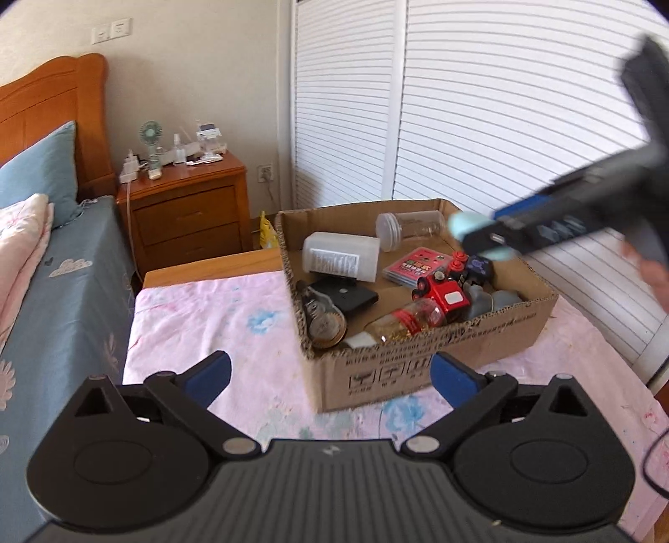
- From the camera's point of view, which is nearer: point (376,511) or point (305,148)? Answer in a sentence.
- Weighing point (376,511) against point (305,148) for camera distance, the nearer is point (376,511).
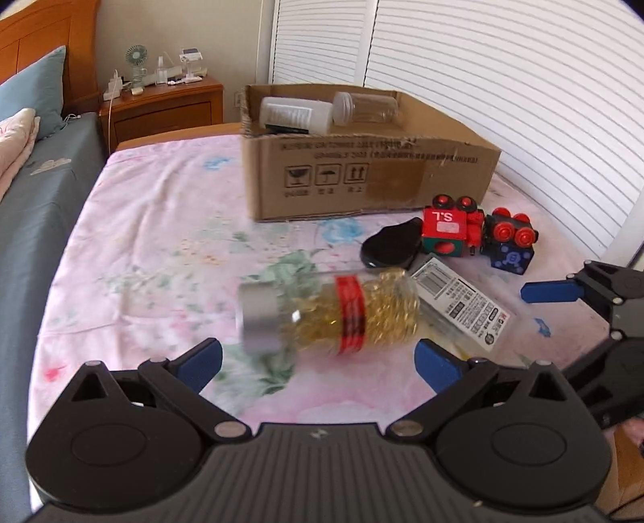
- From the camera's point of view, which is nearer: point (276,112) or point (324,334)? Answer in a sentence.
- Weighing point (276,112) against point (324,334) for camera distance, the nearer is point (324,334).
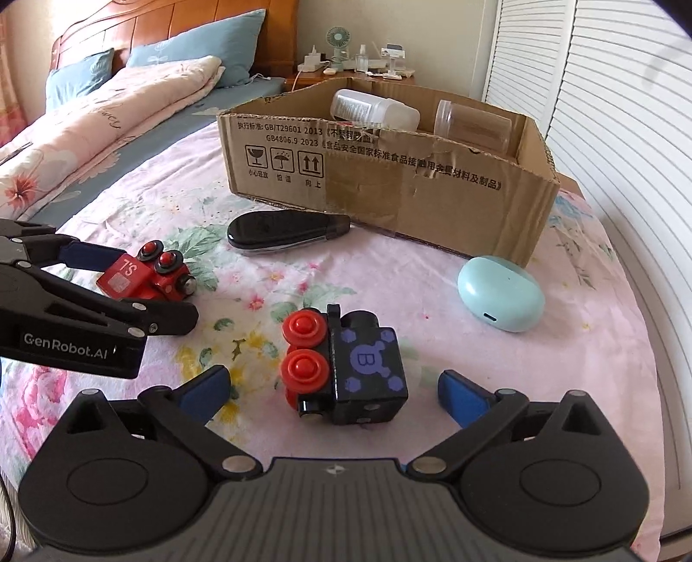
- From the camera's point of view, which is nearer: point (129,168) or point (537,336)? Answer in a sentence.
- Weighing point (129,168) against point (537,336) for camera distance, the nearer is point (537,336).
